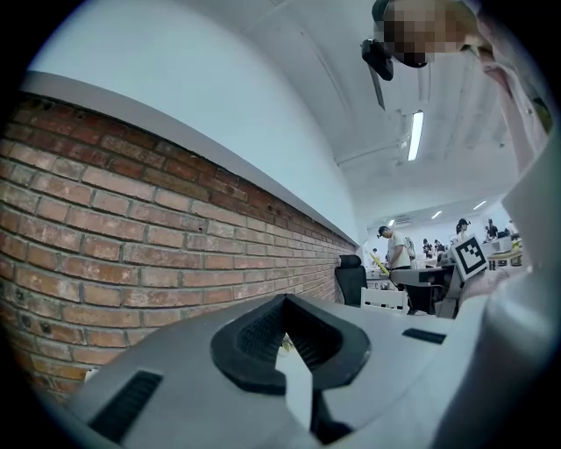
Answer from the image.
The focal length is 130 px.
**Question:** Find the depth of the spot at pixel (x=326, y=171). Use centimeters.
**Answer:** The camera is 137.7cm from the spot at pixel (x=326, y=171).

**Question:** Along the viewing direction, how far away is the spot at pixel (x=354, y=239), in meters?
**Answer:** It's 2.243m away.

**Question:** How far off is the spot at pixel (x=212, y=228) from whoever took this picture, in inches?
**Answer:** 17.3in.

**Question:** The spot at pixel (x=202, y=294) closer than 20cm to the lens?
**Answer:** nope

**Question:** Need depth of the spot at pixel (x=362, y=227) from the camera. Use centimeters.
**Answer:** It's roughly 309.7cm from the lens.

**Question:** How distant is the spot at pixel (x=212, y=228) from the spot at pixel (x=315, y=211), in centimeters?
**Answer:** My estimate is 67.4cm.

